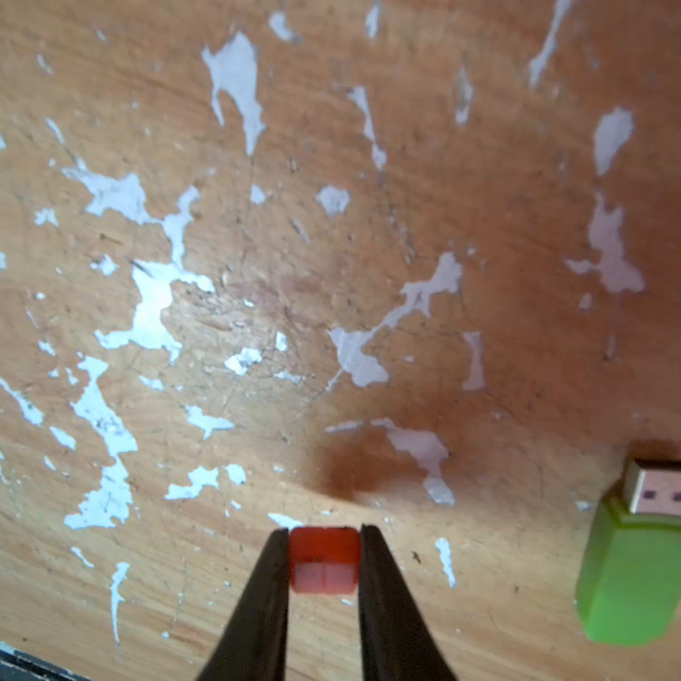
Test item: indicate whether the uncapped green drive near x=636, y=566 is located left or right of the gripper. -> Right!
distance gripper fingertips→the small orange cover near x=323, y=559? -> Around 6 mm, I'd say.
